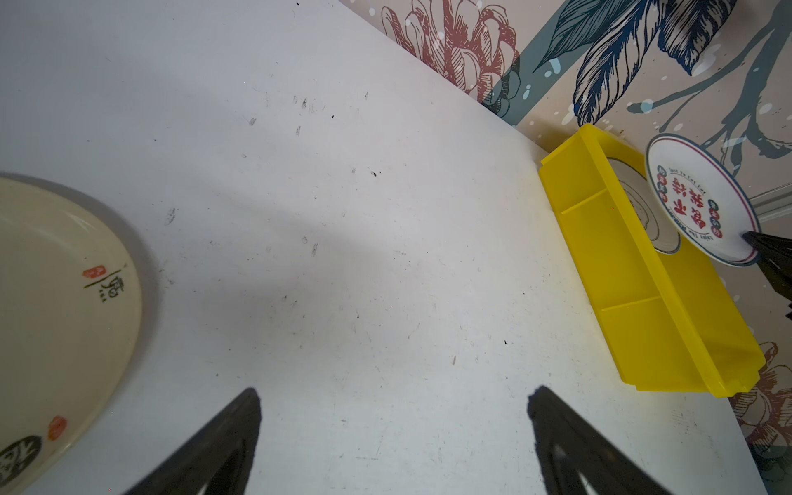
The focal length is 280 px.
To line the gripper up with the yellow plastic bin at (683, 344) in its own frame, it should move 13.4 inches to the right and 6.2 inches down.
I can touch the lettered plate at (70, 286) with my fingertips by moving 6.8 inches to the left, 0.0 inches up and 2.5 inches forward.
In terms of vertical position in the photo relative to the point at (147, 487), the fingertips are further up.
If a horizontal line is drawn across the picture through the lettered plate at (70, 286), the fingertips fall below it.
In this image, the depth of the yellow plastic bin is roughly 12.7 inches.
